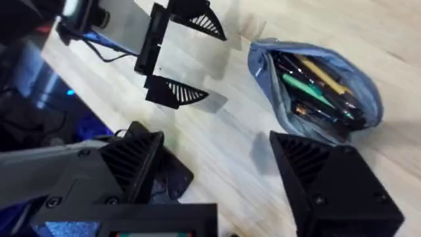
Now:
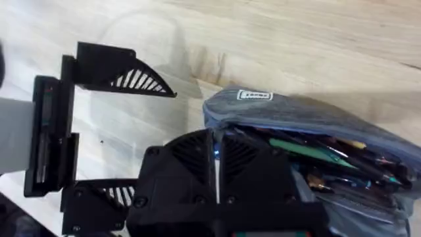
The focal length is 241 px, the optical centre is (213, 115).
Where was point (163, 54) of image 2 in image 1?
[221, 13]
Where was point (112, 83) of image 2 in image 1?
[190, 20]
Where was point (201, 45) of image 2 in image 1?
[250, 12]
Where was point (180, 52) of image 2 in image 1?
[234, 14]
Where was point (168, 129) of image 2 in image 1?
[210, 68]
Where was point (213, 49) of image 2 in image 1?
[258, 16]
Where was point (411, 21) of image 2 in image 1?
[402, 23]
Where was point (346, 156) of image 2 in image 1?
[324, 96]
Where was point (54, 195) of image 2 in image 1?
[116, 100]
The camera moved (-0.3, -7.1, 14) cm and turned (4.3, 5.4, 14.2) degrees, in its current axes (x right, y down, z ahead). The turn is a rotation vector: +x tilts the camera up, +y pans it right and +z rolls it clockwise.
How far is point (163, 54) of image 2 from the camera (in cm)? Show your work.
In image 1: (221, 13)
Lens distortion: small
Without the rotation = (221, 13) rotated by (-4.3, -5.4, -14.2) degrees = (176, 37)
Shift in y = 37 - 54 = -17 px
Pixels from centre = 37 - 115 = -78 px
Depth = (focal length * move down - pixels from centre * move ahead) / shift = (241 * (-7.1) - (-78) * 14) / (-17) = (-1711.1 - (-1092)) / (-17) = -619.1 / (-17) = 36.4 cm
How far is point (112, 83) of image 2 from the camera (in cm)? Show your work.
In image 1: (190, 20)
Lens distortion: small
Without the rotation = (190, 20) rotated by (-4.3, -5.4, -14.2) degrees = (148, 50)
Shift in x = 148 - 112 = 36 px
Pixels from centre = 148 - 213 = -65 px
Depth = (focal length * move right - pixels from centre * move ahead) / shift = (241 * (-0.3) - (-65) * 14) / 36 = (-72.3 - (-910)) / 36 = 837.7 / 36 = 23.3 cm
